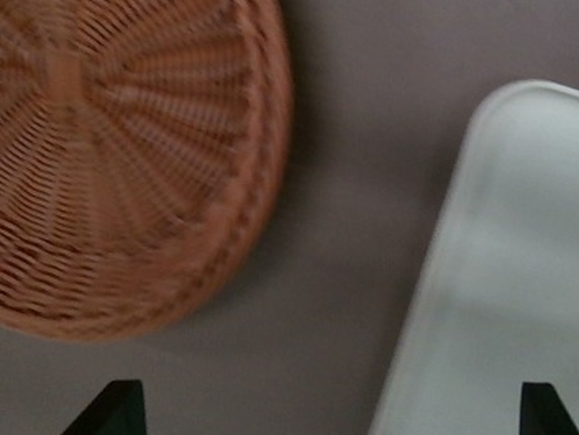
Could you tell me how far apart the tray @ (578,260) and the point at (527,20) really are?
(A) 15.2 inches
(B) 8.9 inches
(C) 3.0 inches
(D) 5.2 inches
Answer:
(D)
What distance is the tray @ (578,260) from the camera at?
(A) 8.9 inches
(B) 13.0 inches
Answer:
(B)
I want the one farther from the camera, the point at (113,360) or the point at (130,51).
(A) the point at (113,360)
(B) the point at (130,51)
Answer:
(A)
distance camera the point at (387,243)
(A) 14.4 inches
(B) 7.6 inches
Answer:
(A)
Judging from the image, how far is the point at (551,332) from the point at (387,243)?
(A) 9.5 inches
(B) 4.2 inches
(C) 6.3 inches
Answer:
(B)
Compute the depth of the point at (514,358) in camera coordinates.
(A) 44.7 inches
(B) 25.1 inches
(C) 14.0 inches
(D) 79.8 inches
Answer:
(C)
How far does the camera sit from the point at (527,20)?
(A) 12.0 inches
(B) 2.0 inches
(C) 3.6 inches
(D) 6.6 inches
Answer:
(A)
